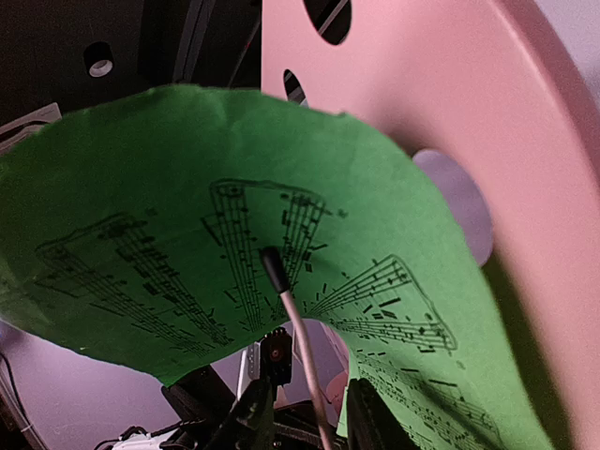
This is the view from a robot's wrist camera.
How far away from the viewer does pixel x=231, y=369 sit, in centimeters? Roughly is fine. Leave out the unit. 75
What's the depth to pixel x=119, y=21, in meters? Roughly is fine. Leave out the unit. 1.81
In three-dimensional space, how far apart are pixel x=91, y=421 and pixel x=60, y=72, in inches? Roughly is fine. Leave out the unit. 88
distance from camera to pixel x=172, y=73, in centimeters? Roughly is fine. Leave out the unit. 243
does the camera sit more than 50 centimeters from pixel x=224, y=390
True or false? False.
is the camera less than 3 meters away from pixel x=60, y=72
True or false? True.
